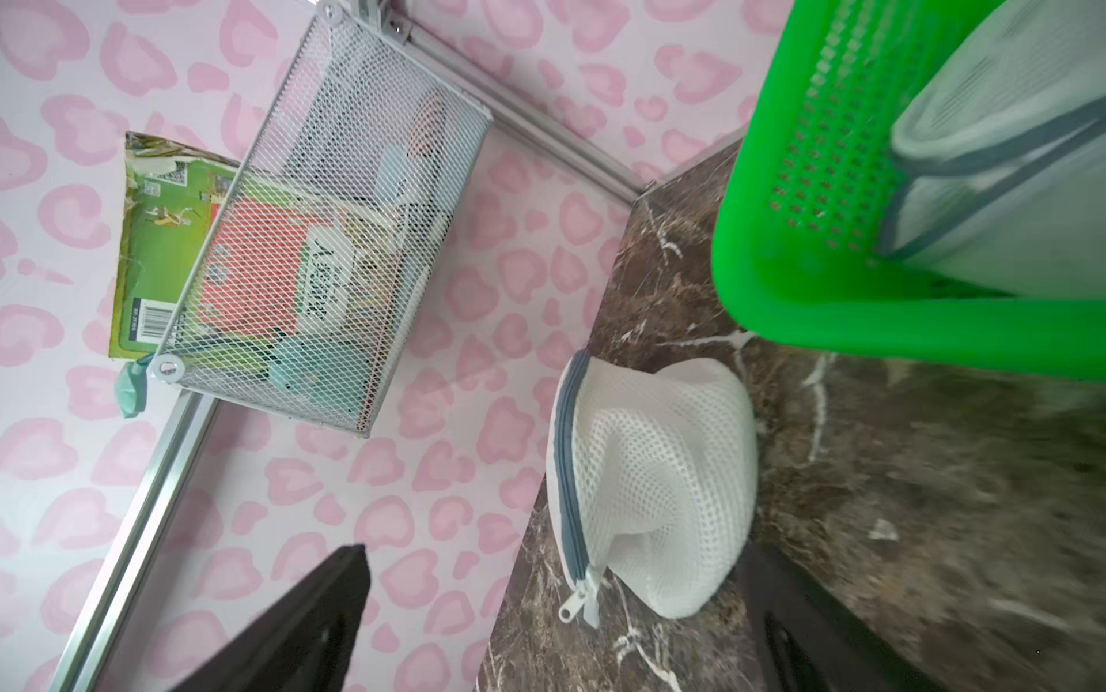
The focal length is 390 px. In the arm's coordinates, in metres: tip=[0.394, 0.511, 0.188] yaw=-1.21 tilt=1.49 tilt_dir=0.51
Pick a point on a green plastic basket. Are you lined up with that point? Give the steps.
Green plastic basket: pixel (808, 286)
Going straight down, the gripper lands at: (953, 690)
Gap right in the picture ≈ 0.068 m (measured parallel to the ground, though from here the point appears left of the landing spot)
Gap up in the picture ≈ 0.119 m
Picture right, in the arm's axes = (cos(yaw), sin(yaw)) = (cos(-1.21), sin(-1.21)) = (0.353, -0.936)
Picture up, in the arm's axes = (-sin(yaw), cos(yaw)) = (0.936, 0.353)
Move = gap right × picture right + gap up × picture up = 0.068 × (0.353, -0.936) + 0.119 × (0.936, 0.353) = (0.135, -0.022) m
Target = tip + move = (0.394, 0.511) + (0.135, -0.022) = (0.529, 0.489) m
Distance to move = √(0.135² + (-0.022)²) = 0.137 m
Lined up (within 0.02 m)? 0.137 ≥ 0.02, so no
